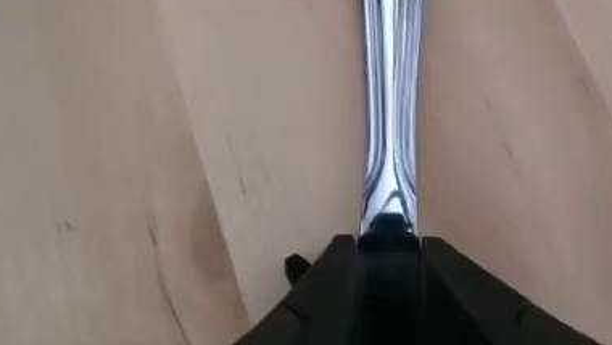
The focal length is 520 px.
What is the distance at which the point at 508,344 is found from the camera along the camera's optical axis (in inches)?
2.41

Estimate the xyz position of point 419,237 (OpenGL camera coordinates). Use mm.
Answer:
(24, -14, -110)

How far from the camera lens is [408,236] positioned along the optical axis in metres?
0.102

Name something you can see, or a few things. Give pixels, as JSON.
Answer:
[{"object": "glossy polished-metal table knife", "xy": [388, 58]}]

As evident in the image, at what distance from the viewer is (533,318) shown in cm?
6.8

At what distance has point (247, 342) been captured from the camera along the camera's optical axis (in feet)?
0.212

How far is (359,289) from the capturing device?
0.269 ft

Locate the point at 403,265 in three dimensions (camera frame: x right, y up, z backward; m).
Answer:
(0.018, -0.017, -0.096)

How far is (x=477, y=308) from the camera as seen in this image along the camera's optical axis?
0.071 meters

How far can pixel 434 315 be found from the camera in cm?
8.5

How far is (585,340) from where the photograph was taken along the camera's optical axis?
6.2 centimetres
